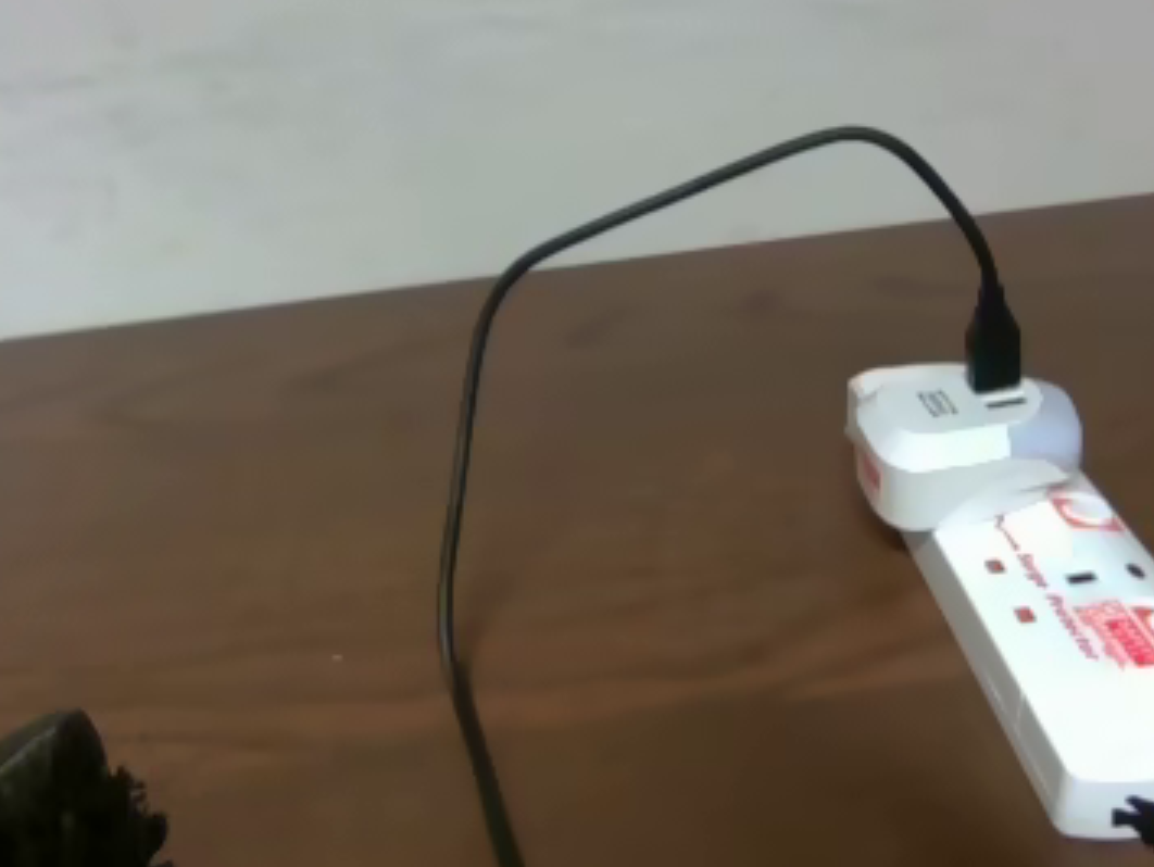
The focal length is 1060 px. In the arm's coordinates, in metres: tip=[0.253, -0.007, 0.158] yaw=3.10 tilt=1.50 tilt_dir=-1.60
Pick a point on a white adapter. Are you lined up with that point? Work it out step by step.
White adapter: at (950, 438)
Spot straight below the gripper: below the picture
Offset right in the picture ≈ 0.092 m
Offset up in the picture ≈ 0.226 m
Picture right, in the arm's axes = (cos(yaw), sin(yaw)) = (cos(3.10), sin(3.10)) = (-0.999, 0.042)
Picture up, in the arm's axes = (-sin(yaw), cos(yaw)) = (-0.042, -0.999)
Move = offset right * picture right + offset up * picture up = 0.092 * (-0.999, 0.042) + 0.226 * (-0.042, -0.999) = (-0.101, -0.222) m
New position = tip + move = (0.253, -0.007) + (-0.101, -0.222) = (0.152, -0.229) m
Length of the move = sqrt((-0.101)^2 + (-0.222)^2) = 0.244 m
Lined up (within 0.02 m)? 0.244 >= 0.02, so no
